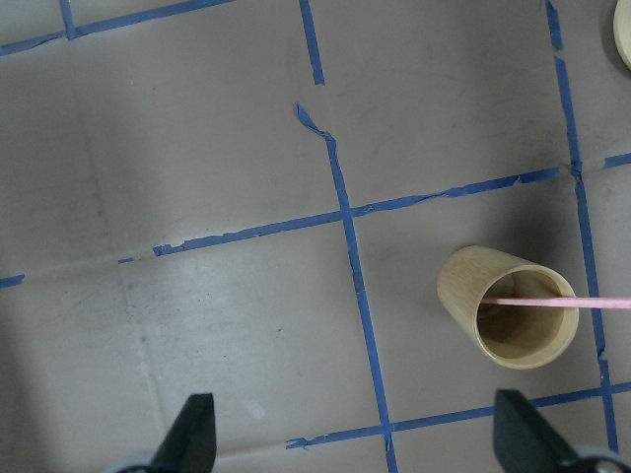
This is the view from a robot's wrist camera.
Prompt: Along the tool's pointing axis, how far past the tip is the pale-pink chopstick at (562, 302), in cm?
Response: 19.0 centimetres

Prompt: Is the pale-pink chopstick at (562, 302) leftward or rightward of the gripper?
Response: right

